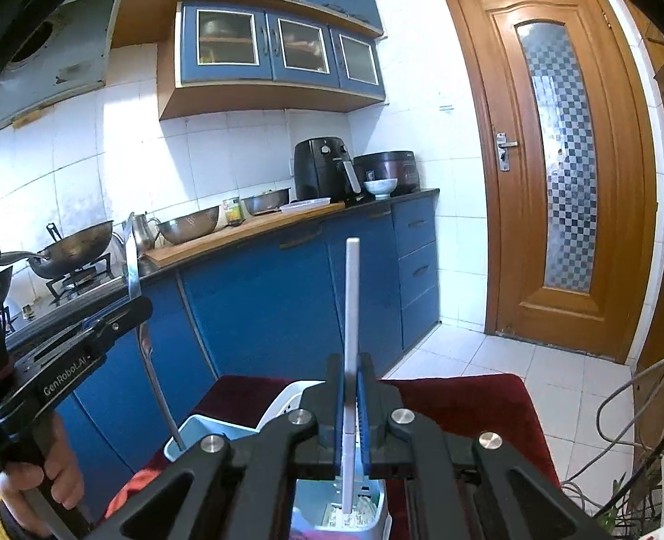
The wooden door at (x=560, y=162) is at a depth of 882 mm.
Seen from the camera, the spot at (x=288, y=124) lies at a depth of 1342 mm.
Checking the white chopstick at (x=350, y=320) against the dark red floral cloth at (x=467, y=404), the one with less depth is the white chopstick.
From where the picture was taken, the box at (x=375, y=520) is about 145 mm away.
